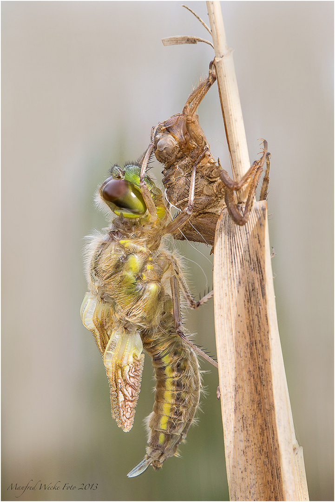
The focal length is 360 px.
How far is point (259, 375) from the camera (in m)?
0.026
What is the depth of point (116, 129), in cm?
5.5
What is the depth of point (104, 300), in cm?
3.8
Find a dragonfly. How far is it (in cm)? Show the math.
Location: (143, 307)
Endpoints: (126, 164), (161, 465)
Size in pixels = √((161 - 126)² + (465 - 164)²) = 303 px
Actual size ≈ 3.2 cm
Depth = focal length · actual size / size in pixels = 360 · 3.2 / 303 = 3.8 cm
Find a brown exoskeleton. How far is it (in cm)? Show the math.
Location: (209, 174)
Endpoints: (187, 99), (213, 243)
Size in pixels = √((213 - 187)² + (243 - 99)²) = 146 px
Actual size ≈ 1.4 cm
Depth = focal length · actual size / size in pixels = 360 · 1.4 / 146 = 3.5 cm
